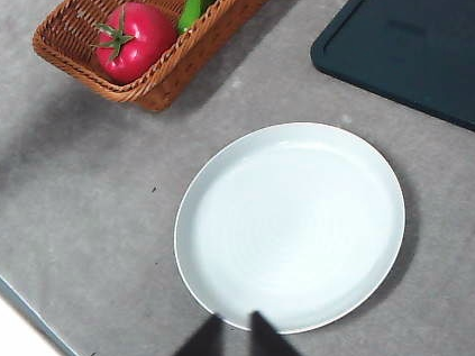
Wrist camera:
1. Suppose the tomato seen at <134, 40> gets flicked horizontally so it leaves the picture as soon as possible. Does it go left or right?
Left.
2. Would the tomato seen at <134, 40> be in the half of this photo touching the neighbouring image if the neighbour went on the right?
No.
